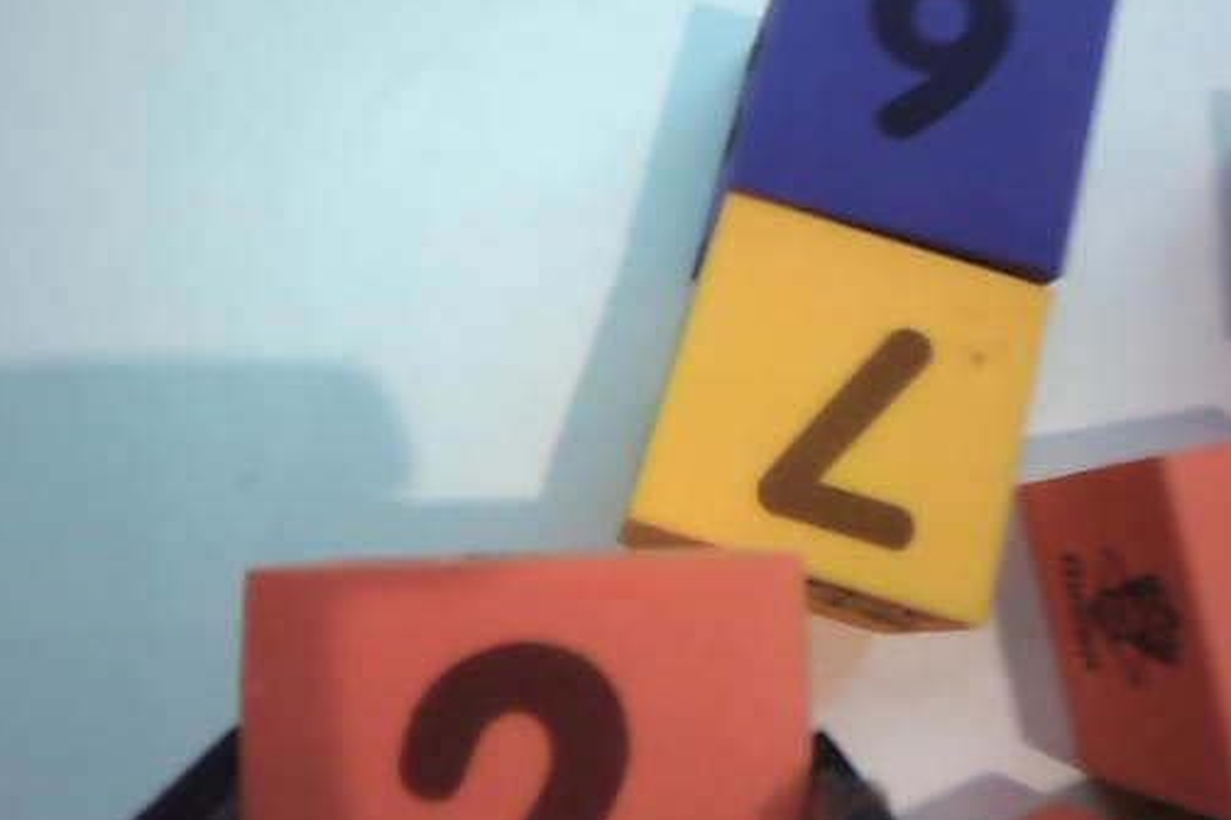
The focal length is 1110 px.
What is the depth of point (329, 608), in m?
0.092
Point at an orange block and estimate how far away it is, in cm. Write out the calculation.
Pixel: (571, 735)
Edges: (243, 733), (808, 733)
Apparent size = 808 - 243 = 565 px
Real size ≈ 4.6 cm
Distance from the camera = focal length × real size / apparent size = 1110 × 4.6 / 565 = 9.0 cm
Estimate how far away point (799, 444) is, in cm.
15.2
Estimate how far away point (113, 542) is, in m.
0.192
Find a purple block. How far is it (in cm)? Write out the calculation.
Pixel: (918, 91)
Edges: (758, 40), (1087, 127)
Apparent size = √((1087 - 758)² + (127 - 40)²) = 340 px
Real size ≈ 5.0 cm
Distance from the camera = focal length × real size / apparent size = 1110 × 5.0 / 340 = 16.3 cm
